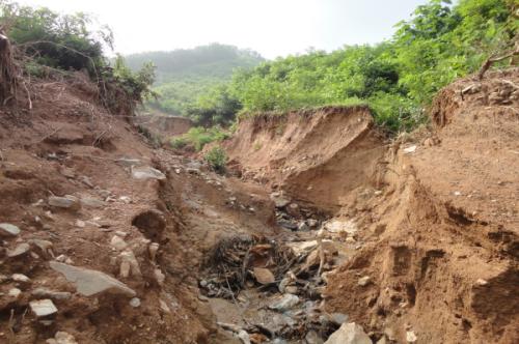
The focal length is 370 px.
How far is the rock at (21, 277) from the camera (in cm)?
209.4
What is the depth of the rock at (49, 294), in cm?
211.0
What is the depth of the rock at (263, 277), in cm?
469.5
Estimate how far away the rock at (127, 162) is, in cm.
467.6
